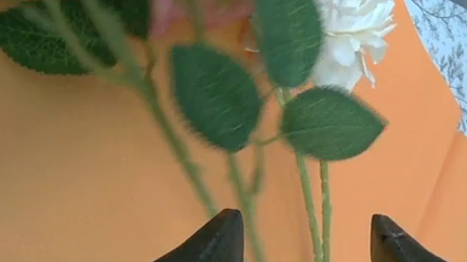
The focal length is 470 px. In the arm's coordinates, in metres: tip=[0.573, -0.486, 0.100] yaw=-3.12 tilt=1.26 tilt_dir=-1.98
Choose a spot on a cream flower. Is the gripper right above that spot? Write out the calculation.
Cream flower: at (356, 9)
Spot straight below the gripper: (169, 225)
Gap right in the image: about 0.052 m
Gap up in the image: about 0.098 m
Image right, in the arm's axes = (cos(yaw), sin(yaw)) = (cos(-3.12), sin(-3.12)) = (-1.000, -0.022)
Image up, in the arm's axes = (-sin(yaw), cos(yaw)) = (0.022, -1.000)
Move = gap right * image right + gap up * image up = 0.052 * (-1.000, -0.022) + 0.098 * (0.022, -1.000) = (-0.050, -0.099) m
New position = tip + move = (0.573, -0.486) + (-0.050, -0.099) = (0.523, -0.585) m
Length of the move = sqrt((-0.050)^2 + (-0.099)^2) = 0.111 m
Lined up (within 0.02 m)? 0.111 >= 0.02, so no
